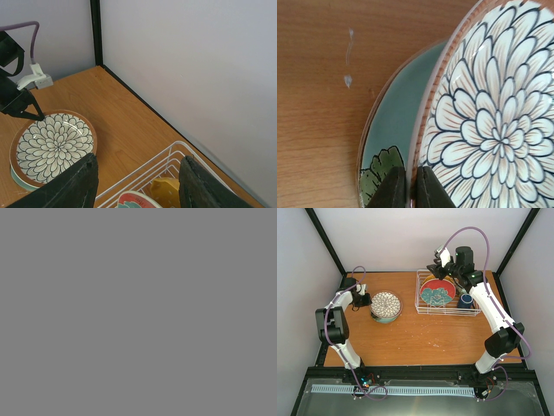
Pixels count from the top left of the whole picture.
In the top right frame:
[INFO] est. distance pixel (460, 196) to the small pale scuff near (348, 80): 110 millimeters.
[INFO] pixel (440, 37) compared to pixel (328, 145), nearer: Pixel (328, 145).
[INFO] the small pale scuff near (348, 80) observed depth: 154 millimeters.
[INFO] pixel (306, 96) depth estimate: 144 millimeters.
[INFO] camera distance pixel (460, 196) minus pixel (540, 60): -27 millimeters.
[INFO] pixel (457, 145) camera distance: 142 millimeters.
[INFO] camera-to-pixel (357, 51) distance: 155 millimeters.
